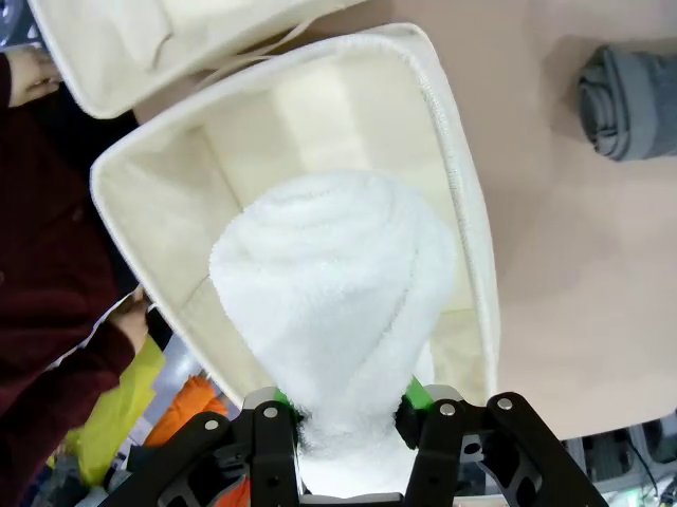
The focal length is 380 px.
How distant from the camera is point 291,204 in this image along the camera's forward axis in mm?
113

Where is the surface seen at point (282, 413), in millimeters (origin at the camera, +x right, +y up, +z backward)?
(-17, -46, -109)

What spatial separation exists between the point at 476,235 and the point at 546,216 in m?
0.154

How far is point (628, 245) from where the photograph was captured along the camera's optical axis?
0.946 feet

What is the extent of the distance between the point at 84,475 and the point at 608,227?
1487mm

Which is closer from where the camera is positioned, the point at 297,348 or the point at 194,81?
the point at 297,348

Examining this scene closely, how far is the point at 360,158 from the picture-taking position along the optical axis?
0.305 metres

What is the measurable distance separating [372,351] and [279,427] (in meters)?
0.035

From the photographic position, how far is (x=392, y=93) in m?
0.268

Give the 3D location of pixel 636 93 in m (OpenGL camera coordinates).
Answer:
(0.183, 0.102, -0.168)

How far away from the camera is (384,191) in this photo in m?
0.115

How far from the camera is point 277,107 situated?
11.55 inches

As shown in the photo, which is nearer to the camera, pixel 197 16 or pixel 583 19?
pixel 583 19

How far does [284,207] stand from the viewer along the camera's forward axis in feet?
0.371

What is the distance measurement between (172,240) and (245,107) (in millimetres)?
125

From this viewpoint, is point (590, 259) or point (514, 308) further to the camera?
point (514, 308)

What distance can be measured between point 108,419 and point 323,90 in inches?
59.83

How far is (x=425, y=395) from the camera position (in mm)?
117

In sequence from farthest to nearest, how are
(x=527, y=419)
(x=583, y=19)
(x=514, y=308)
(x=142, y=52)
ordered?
(x=514, y=308), (x=142, y=52), (x=583, y=19), (x=527, y=419)

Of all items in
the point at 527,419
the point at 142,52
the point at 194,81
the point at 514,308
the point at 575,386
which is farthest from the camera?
the point at 575,386

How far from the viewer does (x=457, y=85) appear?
255 millimetres

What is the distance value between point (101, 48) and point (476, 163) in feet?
0.999

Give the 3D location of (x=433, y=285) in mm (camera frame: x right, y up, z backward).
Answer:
(28, -8, -110)
